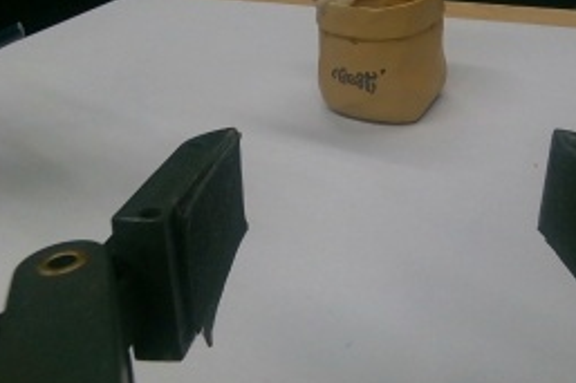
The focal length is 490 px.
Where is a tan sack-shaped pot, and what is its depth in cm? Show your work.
Location: (382, 68)
Opposite edges: (321, 47), (440, 47)
Size in pixels = 440 - 321 = 119 px
Actual size ~ 7.2 cm
Distance from the camera = focal length * actual size / size in pixels = 490 * 7.2 / 119 = 29.6 cm
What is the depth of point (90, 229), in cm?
26.3
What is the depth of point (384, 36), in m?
0.273
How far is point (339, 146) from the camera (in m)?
0.297
